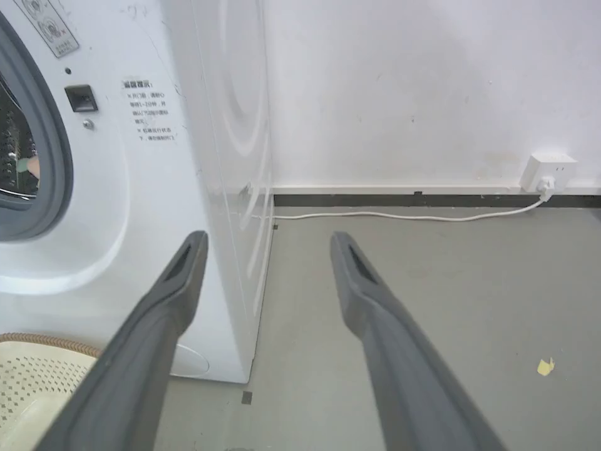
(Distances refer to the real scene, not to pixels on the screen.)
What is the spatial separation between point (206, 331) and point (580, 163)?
972 mm

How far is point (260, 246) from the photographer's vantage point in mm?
620

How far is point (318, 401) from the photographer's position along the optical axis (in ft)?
1.64

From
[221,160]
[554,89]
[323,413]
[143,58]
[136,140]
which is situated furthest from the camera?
[554,89]

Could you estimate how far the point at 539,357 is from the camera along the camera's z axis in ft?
1.86

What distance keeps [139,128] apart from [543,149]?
2.952 ft

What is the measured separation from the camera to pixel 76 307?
15.29 inches

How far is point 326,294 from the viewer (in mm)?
679

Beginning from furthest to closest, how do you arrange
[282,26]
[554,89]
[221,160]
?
[554,89], [282,26], [221,160]

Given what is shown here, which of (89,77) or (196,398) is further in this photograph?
(196,398)

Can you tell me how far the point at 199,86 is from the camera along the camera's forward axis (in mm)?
272

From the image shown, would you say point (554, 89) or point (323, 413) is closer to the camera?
point (323, 413)

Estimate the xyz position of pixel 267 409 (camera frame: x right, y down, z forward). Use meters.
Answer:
(-0.055, 0.310, 0.486)

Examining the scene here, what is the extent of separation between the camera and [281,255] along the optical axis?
776 mm

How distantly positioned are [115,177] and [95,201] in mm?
47

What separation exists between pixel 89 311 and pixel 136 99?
1.043 ft

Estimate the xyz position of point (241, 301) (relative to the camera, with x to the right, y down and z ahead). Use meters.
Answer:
(-0.087, 0.113, 0.442)

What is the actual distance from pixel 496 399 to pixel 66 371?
0.70 meters

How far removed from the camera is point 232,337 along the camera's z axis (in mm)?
414

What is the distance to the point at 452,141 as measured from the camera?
2.514 feet

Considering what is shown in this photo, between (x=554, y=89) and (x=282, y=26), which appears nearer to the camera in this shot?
(x=282, y=26)

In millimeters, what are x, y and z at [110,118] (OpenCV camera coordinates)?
(-173, -99, 265)

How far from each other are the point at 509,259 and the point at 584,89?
390 mm
